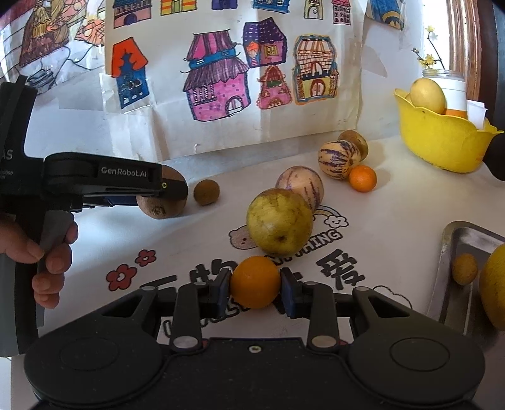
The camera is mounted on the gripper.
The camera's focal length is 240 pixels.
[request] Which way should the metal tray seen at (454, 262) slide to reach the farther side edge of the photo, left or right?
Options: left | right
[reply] left
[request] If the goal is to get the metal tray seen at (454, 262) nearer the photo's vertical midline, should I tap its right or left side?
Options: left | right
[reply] right
